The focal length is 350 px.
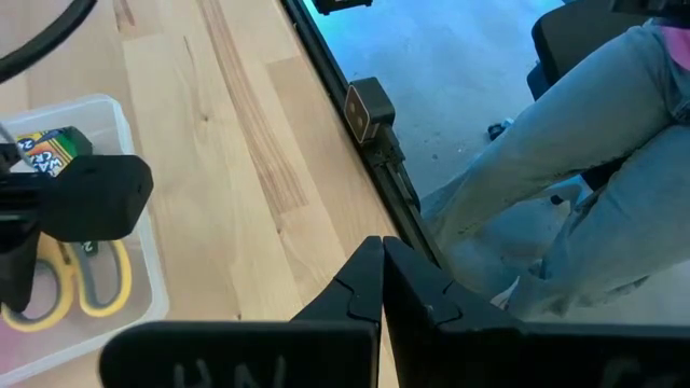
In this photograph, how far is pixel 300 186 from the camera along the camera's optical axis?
0.327 m

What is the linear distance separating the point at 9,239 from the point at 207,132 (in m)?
0.187

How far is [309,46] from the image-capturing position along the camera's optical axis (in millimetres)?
407

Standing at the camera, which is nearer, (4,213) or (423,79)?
(4,213)

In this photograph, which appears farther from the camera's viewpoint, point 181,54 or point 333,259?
point 181,54

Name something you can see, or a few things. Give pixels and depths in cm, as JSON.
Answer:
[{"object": "yellow-green crayon box", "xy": [54, 146], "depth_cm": 28.8}]

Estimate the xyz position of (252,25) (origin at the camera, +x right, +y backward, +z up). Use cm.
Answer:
(-11.5, -42.0, 20.9)

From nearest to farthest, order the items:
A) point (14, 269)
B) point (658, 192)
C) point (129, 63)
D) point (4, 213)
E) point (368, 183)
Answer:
point (4, 213) < point (14, 269) < point (368, 183) < point (129, 63) < point (658, 192)

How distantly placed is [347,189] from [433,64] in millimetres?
1369

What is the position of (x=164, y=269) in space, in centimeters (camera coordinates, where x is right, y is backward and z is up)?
(-14.9, -28.2, -5.9)

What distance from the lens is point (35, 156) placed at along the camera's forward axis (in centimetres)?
28.1

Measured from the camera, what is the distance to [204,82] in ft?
1.228

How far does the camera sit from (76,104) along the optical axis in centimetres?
30.7

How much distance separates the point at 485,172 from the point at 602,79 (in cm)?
26.8

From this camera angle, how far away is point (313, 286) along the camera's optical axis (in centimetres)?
28.7

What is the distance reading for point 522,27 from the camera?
1682 mm

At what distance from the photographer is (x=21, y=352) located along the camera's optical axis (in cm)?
24.9

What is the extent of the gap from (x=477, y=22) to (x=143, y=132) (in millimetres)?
1753
